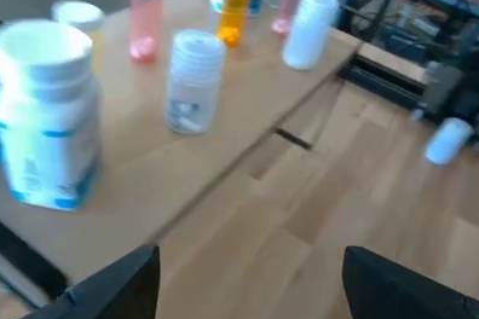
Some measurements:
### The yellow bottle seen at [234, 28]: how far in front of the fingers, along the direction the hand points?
The approach depth from the fingertips to the yellow bottle seen at [234, 28] is about 0.297 m.

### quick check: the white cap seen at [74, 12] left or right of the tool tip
Relative to the gripper, the white cap seen at [74, 12] is on the left.

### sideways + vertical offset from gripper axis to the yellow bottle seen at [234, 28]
The sideways and vertical offset from the gripper's axis to the yellow bottle seen at [234, 28] is 0.002 m to the left and 0.078 m up.

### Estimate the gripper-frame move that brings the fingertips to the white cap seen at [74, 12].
Using the gripper's own axes, the move from the fingertips to the white cap seen at [74, 12] is 0.100 m to the left, 0.079 m up and 0.160 m forward.

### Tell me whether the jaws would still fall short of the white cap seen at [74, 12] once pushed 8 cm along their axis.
Yes

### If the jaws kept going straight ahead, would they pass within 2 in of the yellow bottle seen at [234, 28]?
No

